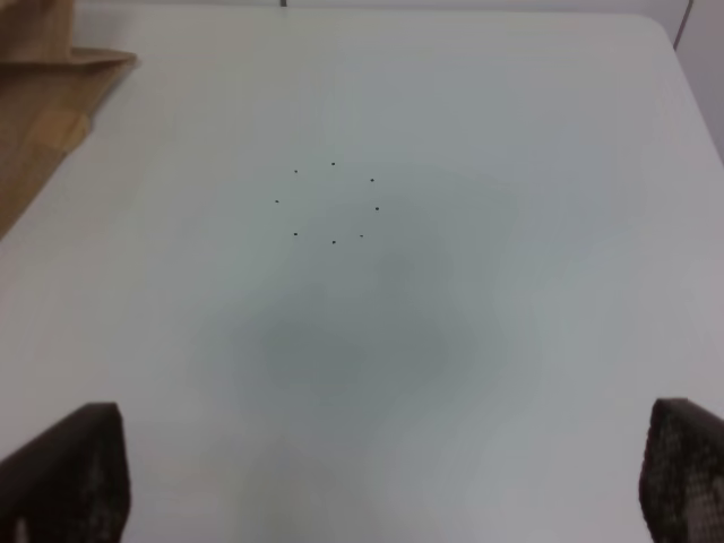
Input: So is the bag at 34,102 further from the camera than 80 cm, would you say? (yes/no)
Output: No.
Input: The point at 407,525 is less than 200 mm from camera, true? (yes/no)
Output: No.
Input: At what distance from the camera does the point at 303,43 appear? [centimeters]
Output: 66.6
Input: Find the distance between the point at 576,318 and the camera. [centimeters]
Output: 46.5
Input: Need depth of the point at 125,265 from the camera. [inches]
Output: 19.0
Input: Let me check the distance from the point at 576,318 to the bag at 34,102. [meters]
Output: 0.467
